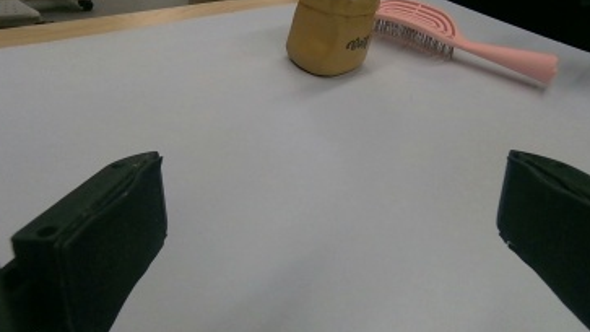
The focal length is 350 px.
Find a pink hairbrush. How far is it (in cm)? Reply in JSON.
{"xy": [415, 23], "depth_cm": 39.9}
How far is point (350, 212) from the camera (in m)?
0.212
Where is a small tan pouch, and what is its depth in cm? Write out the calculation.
Location: (329, 41)
Opposite edges: (295, 15), (371, 33)
Size in the image = √((371 - 295)² + (33 - 15)²) = 78 px
Real size ≈ 7.3 cm
Distance = focal length × real size / size in the image = 350 × 7.3 / 78 = 32.8 cm
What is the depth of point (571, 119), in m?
0.338
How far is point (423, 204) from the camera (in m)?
0.224
